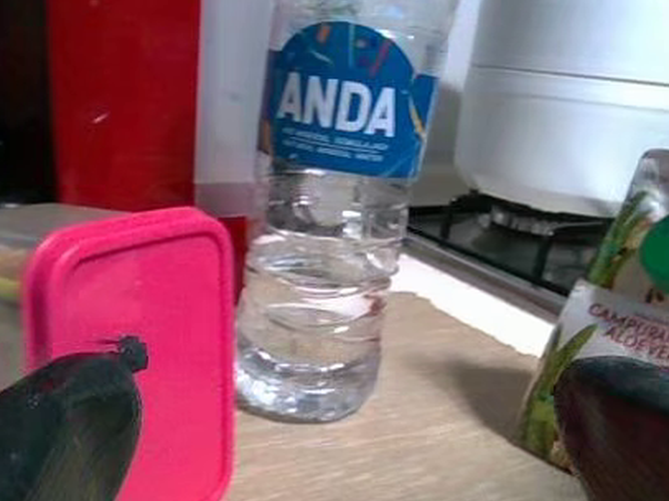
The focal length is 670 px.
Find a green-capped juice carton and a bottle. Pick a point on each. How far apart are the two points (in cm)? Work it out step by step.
Green-capped juice carton: pixel (654, 318), depth ≈ 21.3 cm
Bottle: pixel (338, 167), depth ≈ 21.5 cm
Difference in the image plane ≈ 11.2 cm
Depth difference = 21.5 - 21.3 = 0.2 cm
Total distance = √(difference in the image plane² + depth difference²) = √(11.2² + 0.2²) = 11.2 cm
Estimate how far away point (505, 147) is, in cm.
46.6
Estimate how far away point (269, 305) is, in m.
0.237
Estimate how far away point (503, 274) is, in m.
0.441
